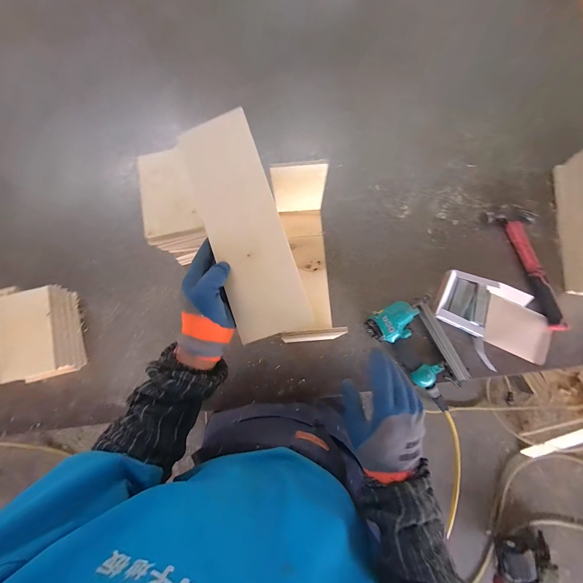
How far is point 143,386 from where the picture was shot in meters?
0.351

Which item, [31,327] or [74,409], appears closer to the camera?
[31,327]

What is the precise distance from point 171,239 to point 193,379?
11.84 inches

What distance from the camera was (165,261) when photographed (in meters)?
0.659

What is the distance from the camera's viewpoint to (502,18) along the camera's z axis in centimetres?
84.4

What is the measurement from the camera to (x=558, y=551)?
1186 millimetres

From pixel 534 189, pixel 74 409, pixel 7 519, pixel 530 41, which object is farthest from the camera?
pixel 530 41

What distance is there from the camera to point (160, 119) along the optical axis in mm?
877

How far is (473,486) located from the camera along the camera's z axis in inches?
50.28

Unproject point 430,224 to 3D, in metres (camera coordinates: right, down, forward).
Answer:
(0.370, -0.179, 0.692)

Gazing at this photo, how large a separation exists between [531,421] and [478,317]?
3.929ft

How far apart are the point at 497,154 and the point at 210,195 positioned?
82.9cm

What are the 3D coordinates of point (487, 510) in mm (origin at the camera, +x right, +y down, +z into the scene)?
(947, 1057, 1251)

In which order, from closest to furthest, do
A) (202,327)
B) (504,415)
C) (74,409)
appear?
1. (202,327)
2. (74,409)
3. (504,415)

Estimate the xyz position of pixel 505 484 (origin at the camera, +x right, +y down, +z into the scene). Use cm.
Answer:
(103.7, 93.5, 125.8)

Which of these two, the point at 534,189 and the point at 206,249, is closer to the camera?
the point at 206,249

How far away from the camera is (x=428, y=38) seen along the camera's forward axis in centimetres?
87.8

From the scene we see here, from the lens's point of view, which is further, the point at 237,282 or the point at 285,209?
the point at 285,209

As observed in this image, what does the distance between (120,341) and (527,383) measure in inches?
69.65

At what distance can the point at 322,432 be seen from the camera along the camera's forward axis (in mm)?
476

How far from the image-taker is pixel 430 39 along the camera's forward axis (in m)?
0.879

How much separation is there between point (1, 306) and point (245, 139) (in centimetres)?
63.7

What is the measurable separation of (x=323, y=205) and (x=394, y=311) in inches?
13.06
